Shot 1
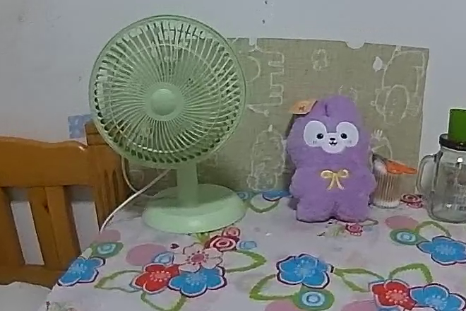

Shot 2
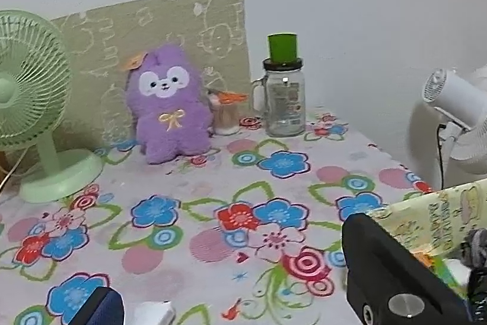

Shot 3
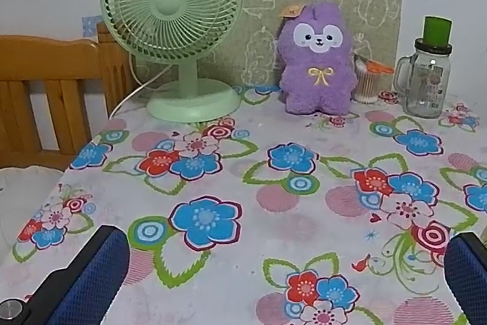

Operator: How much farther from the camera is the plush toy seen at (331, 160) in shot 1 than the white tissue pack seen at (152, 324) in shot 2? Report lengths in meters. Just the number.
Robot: 0.373
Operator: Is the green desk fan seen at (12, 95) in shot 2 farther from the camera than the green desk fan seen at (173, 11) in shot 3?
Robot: no
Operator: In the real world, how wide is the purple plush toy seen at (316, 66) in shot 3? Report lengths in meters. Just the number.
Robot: 0.126
